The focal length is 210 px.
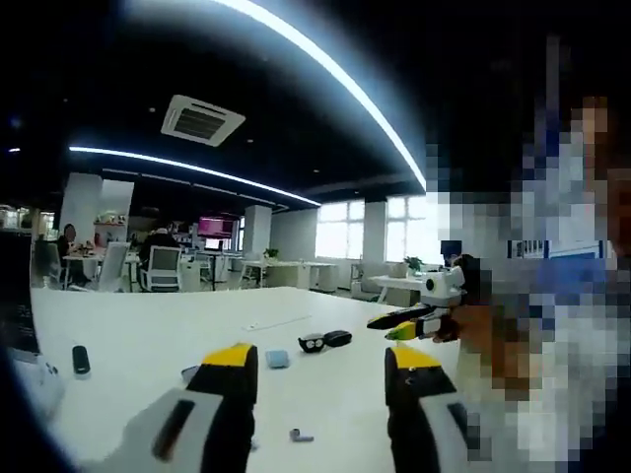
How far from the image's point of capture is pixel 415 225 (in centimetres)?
454.6

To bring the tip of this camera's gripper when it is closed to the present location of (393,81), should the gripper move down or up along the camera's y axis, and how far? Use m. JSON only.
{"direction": "up", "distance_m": 1.762}

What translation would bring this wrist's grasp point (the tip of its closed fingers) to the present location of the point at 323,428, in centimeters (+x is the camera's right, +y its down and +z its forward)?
(0.8, 21.2, 9.9)

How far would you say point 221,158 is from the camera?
10.482 ft

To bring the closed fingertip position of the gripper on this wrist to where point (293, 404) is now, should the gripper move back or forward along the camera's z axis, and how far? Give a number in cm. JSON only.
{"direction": "forward", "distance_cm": 15.4}

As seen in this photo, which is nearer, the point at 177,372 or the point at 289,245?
the point at 177,372

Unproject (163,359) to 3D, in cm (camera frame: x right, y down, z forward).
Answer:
(-34.9, 24.2, 31.5)

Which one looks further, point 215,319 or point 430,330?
point 215,319

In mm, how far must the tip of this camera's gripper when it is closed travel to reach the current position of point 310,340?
406

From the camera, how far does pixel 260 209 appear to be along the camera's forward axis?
673.7cm

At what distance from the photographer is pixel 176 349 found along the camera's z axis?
1.236 feet

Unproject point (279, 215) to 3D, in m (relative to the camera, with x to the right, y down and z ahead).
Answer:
(-1.453, -1.248, 7.257)

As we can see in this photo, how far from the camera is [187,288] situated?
2638 mm

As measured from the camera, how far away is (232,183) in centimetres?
484.9

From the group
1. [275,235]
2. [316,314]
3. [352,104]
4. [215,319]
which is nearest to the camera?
[215,319]

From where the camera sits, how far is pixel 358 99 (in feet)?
5.299

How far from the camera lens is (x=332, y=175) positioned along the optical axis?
13.699 feet

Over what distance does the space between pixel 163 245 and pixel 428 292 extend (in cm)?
272.7

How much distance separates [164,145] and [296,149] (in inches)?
88.74

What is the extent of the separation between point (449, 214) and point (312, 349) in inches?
187.70

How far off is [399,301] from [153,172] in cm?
581.3

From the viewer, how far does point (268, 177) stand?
14.211ft

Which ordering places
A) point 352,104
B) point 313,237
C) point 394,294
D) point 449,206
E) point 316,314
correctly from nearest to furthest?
1. point 316,314
2. point 352,104
3. point 394,294
4. point 449,206
5. point 313,237

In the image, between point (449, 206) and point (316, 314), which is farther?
point (449, 206)

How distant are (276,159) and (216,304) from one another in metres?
3.238

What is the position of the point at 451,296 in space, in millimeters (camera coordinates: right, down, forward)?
(236, 83, 316)

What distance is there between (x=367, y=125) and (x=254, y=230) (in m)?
5.115
